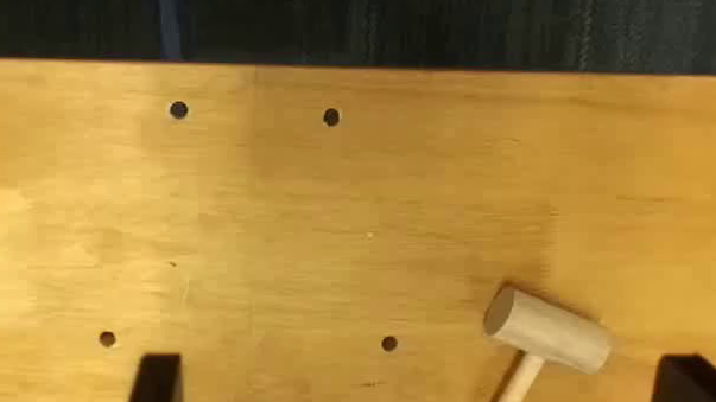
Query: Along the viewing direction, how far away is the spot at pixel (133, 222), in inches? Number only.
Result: 18.3
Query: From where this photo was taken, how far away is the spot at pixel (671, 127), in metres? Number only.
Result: 0.498
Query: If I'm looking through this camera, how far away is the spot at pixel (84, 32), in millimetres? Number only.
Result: 1169
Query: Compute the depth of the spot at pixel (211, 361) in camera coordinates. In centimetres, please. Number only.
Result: 48.3
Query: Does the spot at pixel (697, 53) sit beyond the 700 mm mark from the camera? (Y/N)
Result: Y.
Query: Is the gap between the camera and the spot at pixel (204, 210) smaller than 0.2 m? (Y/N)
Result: N.
